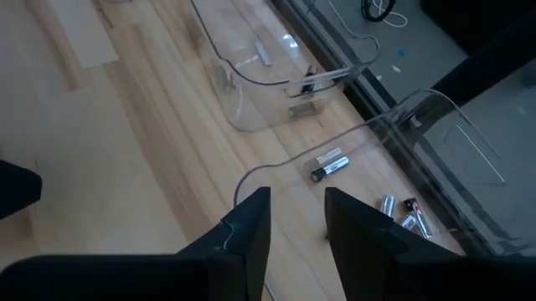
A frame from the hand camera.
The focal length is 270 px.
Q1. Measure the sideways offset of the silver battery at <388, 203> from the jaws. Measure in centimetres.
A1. Right: 13.0 cm.

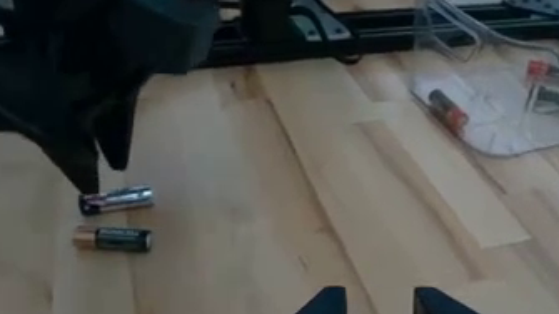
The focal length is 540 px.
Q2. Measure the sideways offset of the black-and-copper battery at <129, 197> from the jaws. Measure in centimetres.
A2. Left: 14.9 cm.

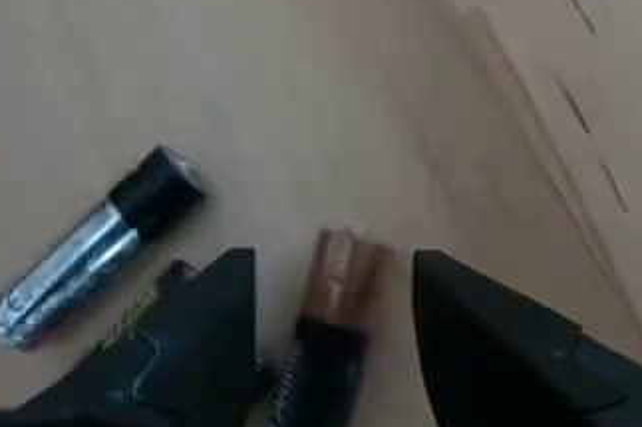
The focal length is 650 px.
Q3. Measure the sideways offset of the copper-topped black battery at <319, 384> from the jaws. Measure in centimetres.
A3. Left: 0.2 cm.

